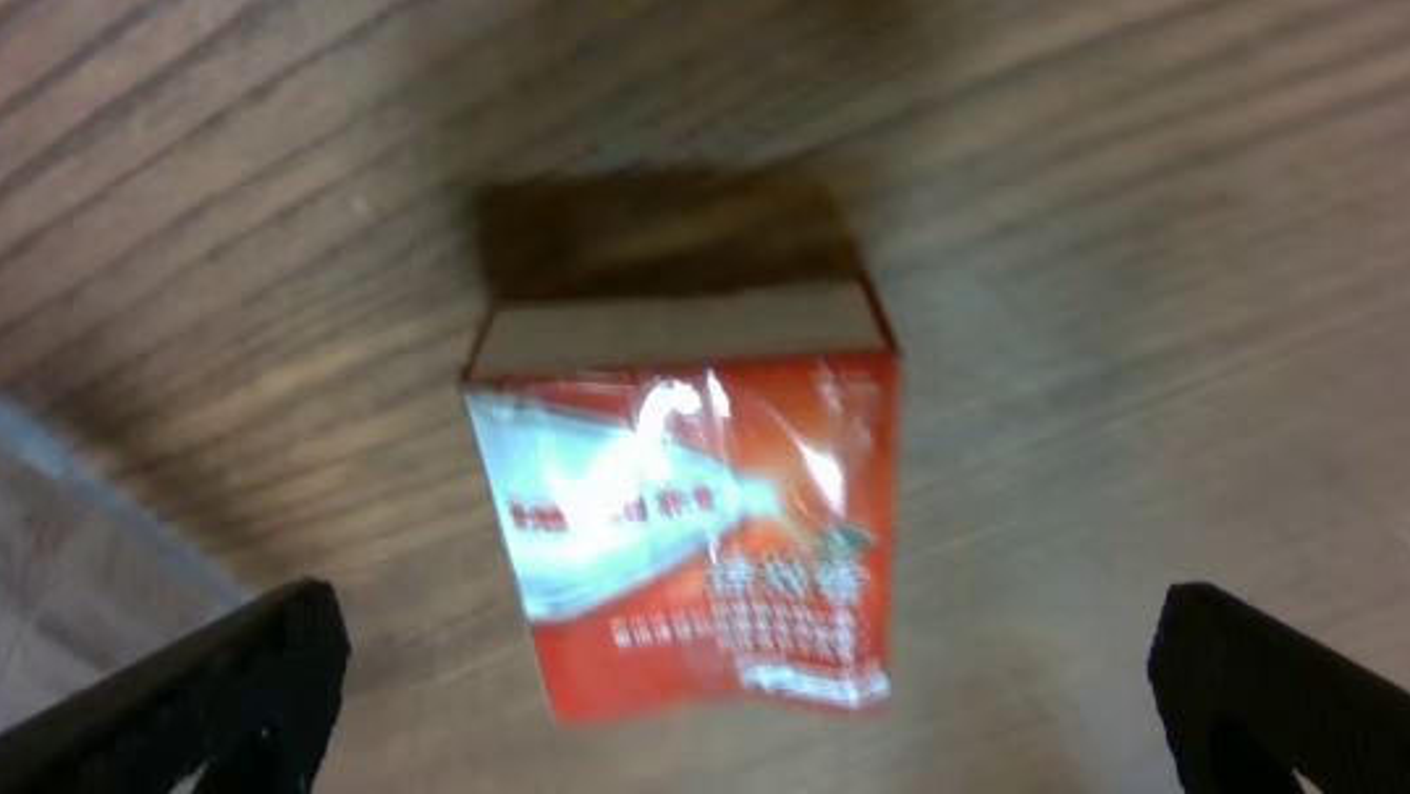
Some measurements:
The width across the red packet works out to 0.067m.
